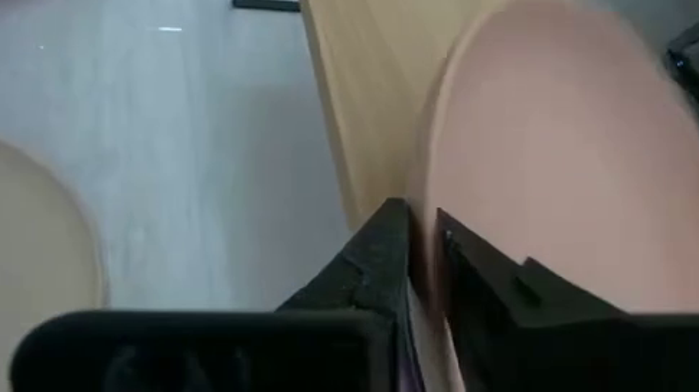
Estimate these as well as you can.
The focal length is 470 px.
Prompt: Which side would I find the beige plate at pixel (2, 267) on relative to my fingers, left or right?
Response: left

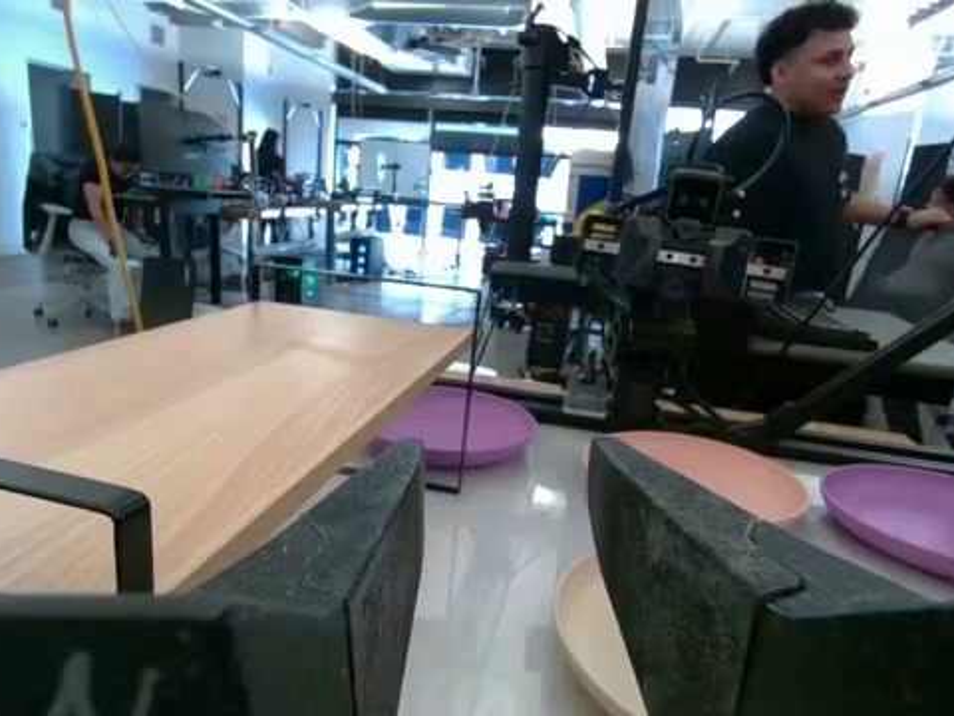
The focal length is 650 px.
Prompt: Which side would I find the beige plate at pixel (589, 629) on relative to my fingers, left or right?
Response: right

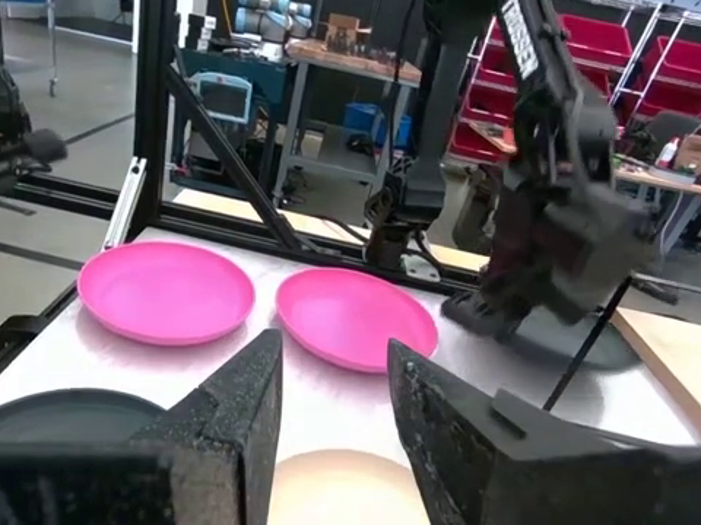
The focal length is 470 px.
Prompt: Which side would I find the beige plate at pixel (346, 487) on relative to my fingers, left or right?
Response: right

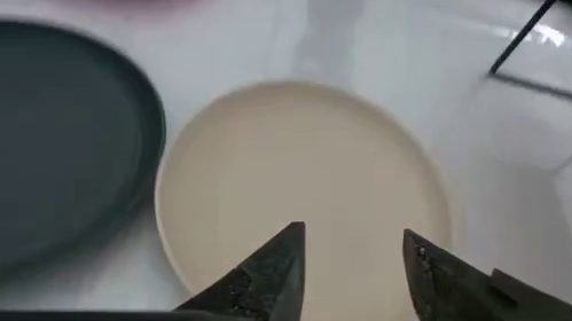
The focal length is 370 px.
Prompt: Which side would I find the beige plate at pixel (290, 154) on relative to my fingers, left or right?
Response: left

